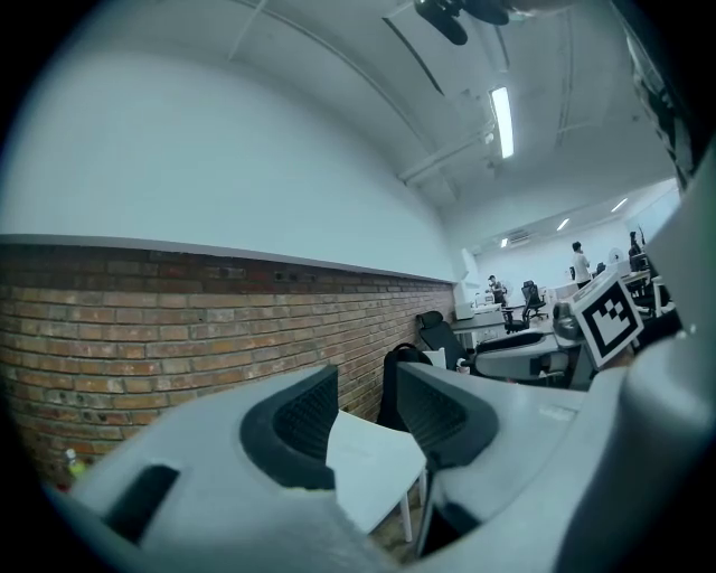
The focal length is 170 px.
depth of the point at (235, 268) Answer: I'd estimate 62.0 centimetres.
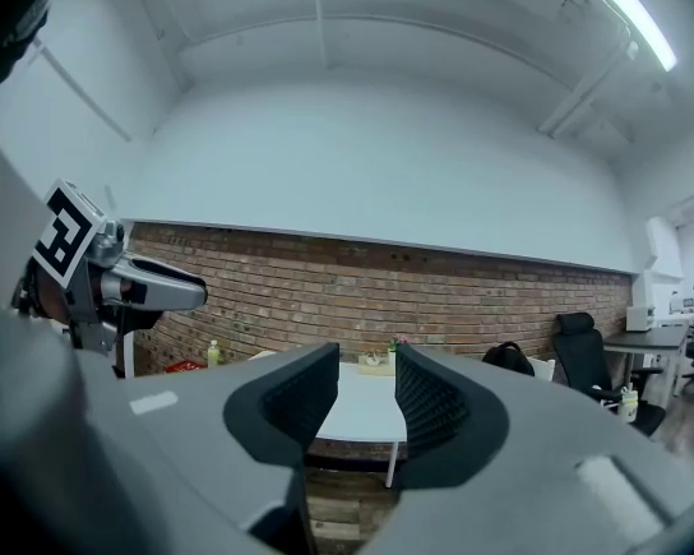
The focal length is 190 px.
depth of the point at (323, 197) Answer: I'd estimate 100.3 centimetres.
